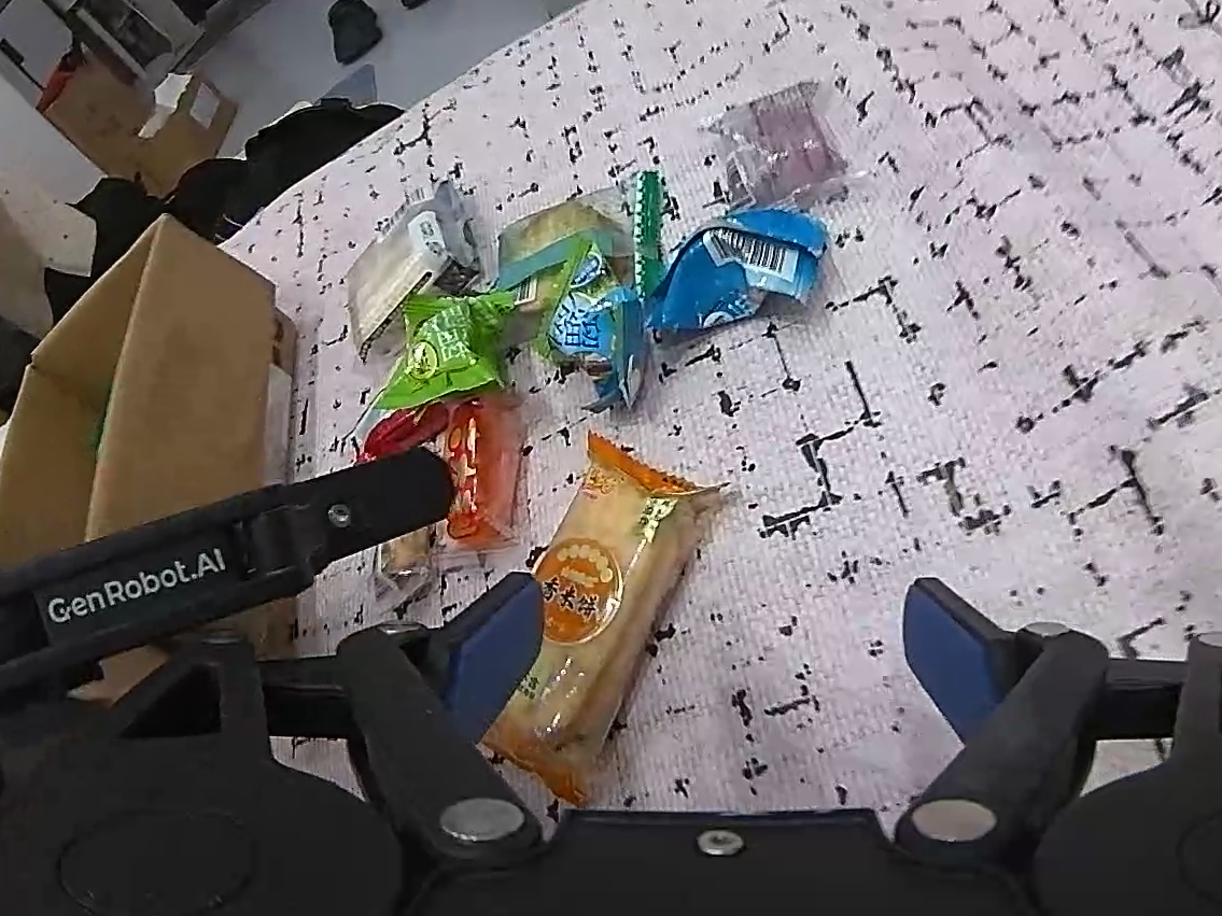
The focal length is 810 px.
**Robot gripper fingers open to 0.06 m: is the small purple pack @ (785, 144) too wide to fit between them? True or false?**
false

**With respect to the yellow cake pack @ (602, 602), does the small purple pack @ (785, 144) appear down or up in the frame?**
up

